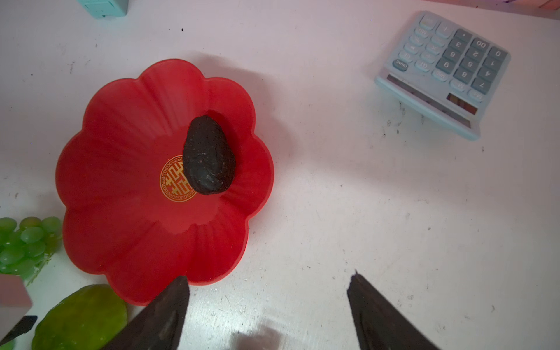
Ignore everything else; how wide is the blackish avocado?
Just about 55 mm.
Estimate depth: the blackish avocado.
Close to 214 mm.
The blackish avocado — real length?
Maybe 90 mm.
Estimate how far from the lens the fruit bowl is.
254 mm from the camera.
